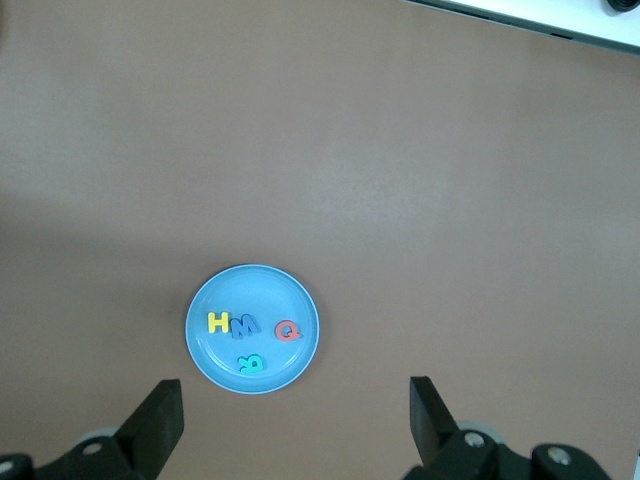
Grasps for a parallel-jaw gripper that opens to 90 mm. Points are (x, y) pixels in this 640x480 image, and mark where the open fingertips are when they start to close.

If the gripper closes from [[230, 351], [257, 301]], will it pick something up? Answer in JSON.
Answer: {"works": true}

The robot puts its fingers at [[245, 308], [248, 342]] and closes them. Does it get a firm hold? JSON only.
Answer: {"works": true}

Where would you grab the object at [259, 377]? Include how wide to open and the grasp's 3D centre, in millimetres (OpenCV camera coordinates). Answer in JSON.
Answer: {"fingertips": [[243, 300], [253, 347]], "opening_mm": 76, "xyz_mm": [-114, 127, 597]}

